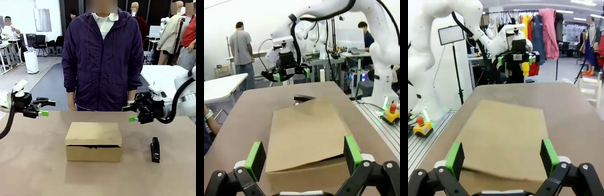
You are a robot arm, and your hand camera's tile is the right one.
In camera coordinates, the box at x=503, y=139 has a depth of 30.6 cm.
The z-distance from the camera to the spot at x=419, y=34 is 62.0 cm.
From the viewpoint of this photo, the spot at x=550, y=26 is 170.2 cm away.
The camera depth at the spot at x=576, y=154 is 34.9 cm.
Along the camera's viewing axis, the spot at x=559, y=42 is 183.6 cm out.
Comparing the spot at x=572, y=34 and the spot at x=435, y=174, the more distant object is the spot at x=572, y=34.
A straight line from the box at x=503, y=139 to the spot at x=435, y=174 would be 22.4 cm long.
The direct distance between the spot at x=576, y=154 and the spot at x=563, y=189 works out to 11.8 cm.
